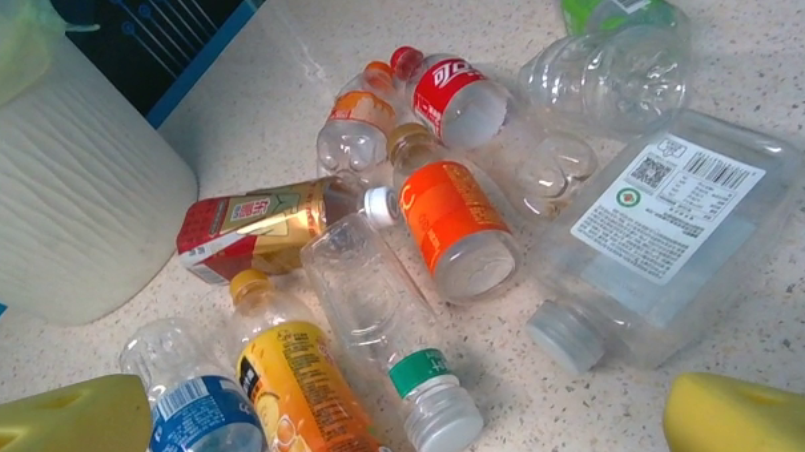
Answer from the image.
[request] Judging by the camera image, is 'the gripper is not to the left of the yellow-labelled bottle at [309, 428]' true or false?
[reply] True
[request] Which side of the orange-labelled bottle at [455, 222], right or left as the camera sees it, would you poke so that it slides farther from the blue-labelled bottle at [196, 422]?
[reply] Left
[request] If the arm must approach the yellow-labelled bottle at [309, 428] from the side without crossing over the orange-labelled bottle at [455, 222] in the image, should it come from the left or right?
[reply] Left
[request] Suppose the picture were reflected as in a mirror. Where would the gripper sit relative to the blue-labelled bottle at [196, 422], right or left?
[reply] Left
